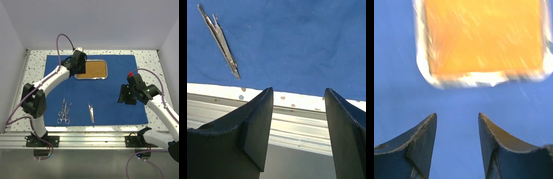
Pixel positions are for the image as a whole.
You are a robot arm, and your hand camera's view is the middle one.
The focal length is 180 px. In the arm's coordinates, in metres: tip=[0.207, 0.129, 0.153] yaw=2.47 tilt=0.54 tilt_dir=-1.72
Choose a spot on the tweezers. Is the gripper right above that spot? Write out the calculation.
Tweezers: at (219, 42)
Spot straight below the gripper: (326, 45)
Gap right in the picture ≈ -0.185 m
Gap up in the picture ≈ -0.007 m
Picture right, in the arm's axes = (cos(yaw), sin(yaw)) = (cos(2.47), sin(2.47)) = (-0.783, 0.622)
Picture up, in the arm's axes = (-sin(yaw), cos(yaw)) = (-0.622, -0.783)
Move = gap right × picture right + gap up × picture up = -0.185 × (-0.783, 0.622) + (-0.007) × (-0.622, -0.783) = (0.149, -0.110) m
Goal = tip + move = (0.207, 0.129) + (0.149, -0.110) = (0.356, 0.019) m
Distance to move = √(0.149² + (-0.110)²) = 0.185 m
Lined up (within 0.02 m)? 0.185 ≥ 0.02, so no
